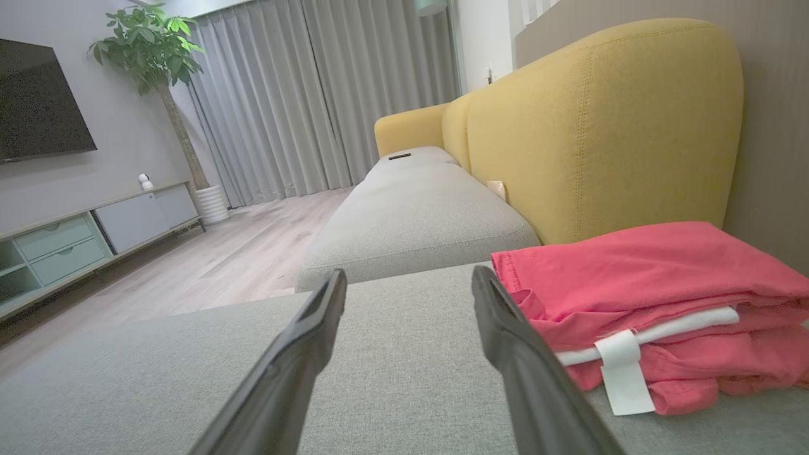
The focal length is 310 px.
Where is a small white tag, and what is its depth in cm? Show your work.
Pixel: (619, 349)
Edge pixels: (614, 334), (633, 413)
Size in the image = √((633 - 614)² + (413 - 334)²) = 81 px
True size ≈ 5.2 cm
Distance from the camera = focal length · true size / size in the image = 310 · 5.2 / 81 = 19.9 cm
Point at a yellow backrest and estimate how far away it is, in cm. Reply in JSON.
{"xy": [602, 130], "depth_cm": 50.9}
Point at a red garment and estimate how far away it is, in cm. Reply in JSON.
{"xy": [624, 280], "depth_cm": 24.3}
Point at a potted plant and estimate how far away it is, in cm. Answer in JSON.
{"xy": [147, 49], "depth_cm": 256.8}
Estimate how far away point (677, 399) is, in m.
0.18
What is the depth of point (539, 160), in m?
0.66
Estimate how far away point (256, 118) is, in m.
3.62
